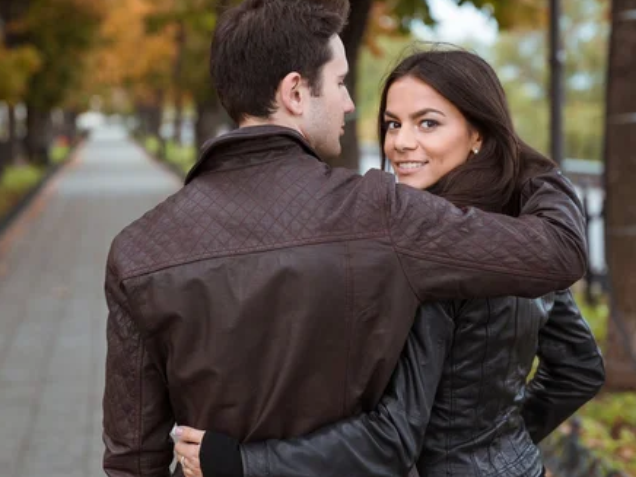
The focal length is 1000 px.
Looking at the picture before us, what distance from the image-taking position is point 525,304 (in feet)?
7.13

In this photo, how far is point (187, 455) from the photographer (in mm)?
2067

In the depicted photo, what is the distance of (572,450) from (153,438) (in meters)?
3.30

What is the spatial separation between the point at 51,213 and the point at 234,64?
61.9 feet

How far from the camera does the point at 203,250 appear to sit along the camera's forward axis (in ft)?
6.37

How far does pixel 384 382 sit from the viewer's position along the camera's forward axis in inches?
79.9

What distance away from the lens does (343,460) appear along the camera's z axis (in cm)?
200

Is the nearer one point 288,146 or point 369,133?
point 288,146

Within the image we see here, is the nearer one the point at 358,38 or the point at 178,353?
the point at 178,353

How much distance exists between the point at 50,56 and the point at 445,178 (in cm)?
2413

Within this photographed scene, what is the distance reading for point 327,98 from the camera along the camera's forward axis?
207cm

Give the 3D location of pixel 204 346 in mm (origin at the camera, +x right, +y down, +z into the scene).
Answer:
(-221, 211, 1962)

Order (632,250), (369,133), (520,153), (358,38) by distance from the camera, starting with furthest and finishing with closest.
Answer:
(369,133)
(358,38)
(632,250)
(520,153)

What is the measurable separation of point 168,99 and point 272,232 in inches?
1929

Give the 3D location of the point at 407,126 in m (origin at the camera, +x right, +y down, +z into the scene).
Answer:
(0.21, -0.26, 2.29)

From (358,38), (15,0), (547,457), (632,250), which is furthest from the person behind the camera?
(15,0)

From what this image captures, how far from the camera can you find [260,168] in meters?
2.01

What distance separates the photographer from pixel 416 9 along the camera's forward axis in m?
13.0

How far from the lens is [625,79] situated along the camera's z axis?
6.85 m

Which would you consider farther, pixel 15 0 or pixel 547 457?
pixel 15 0

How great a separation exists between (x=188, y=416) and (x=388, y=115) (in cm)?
84

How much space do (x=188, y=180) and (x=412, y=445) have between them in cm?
72

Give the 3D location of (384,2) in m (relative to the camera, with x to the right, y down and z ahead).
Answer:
(0.98, -3.49, 14.66)
